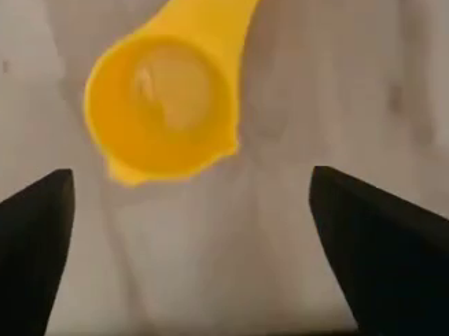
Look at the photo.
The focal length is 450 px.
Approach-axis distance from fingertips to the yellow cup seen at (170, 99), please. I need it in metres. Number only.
0.144
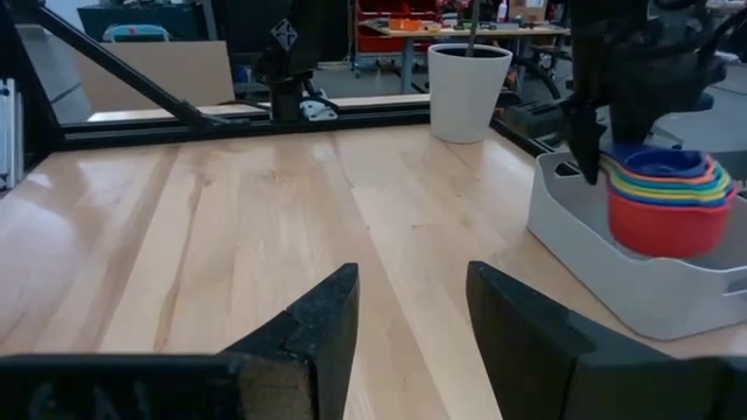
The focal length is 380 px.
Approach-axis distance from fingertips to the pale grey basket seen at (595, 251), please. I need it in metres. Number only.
0.199
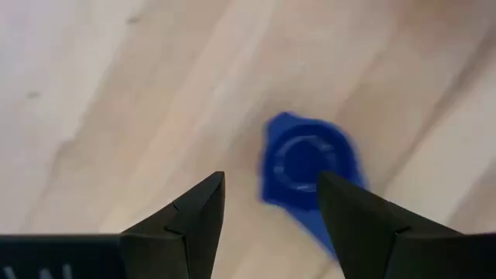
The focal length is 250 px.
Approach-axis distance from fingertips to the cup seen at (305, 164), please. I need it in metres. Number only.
0.029
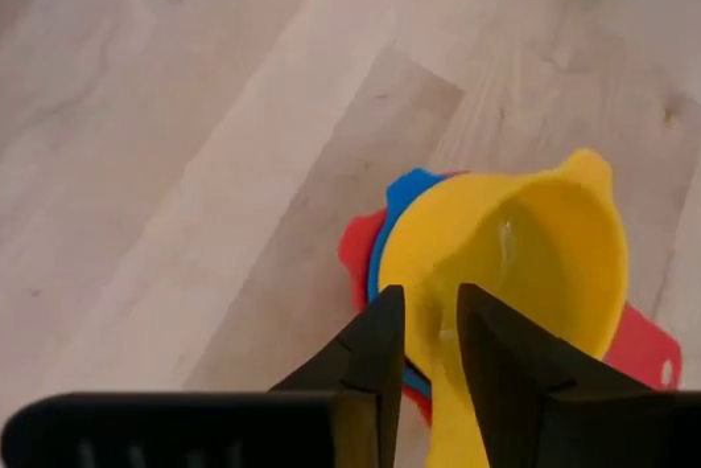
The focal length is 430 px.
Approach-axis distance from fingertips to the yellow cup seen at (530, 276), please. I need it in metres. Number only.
0.040
